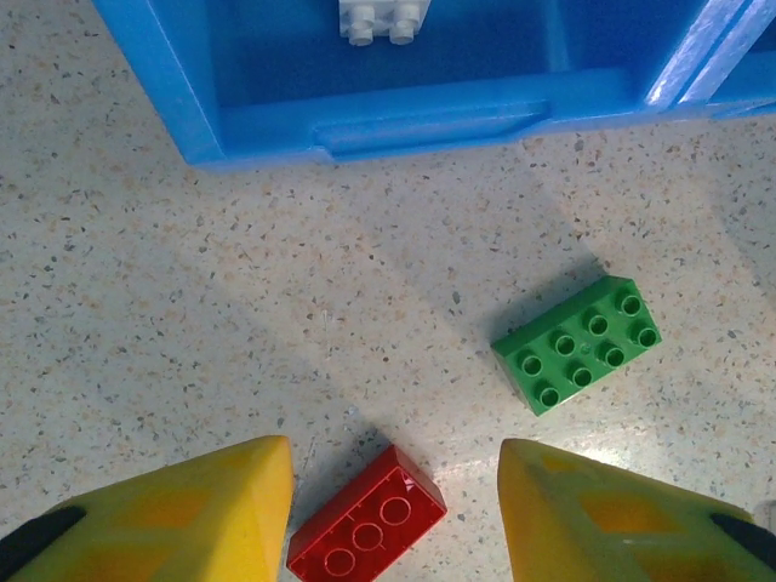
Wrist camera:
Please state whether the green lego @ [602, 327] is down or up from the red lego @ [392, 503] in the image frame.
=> up
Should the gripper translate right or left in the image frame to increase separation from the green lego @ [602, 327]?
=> left
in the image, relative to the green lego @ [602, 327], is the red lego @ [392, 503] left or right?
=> left
